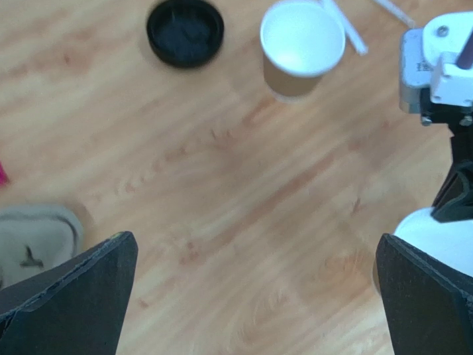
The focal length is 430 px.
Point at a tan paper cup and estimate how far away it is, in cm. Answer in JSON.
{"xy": [303, 38], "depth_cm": 44.4}
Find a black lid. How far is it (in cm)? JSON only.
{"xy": [186, 22], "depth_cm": 52.5}
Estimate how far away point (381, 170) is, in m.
0.51
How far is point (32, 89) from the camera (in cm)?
50.2
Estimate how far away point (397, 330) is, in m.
0.13
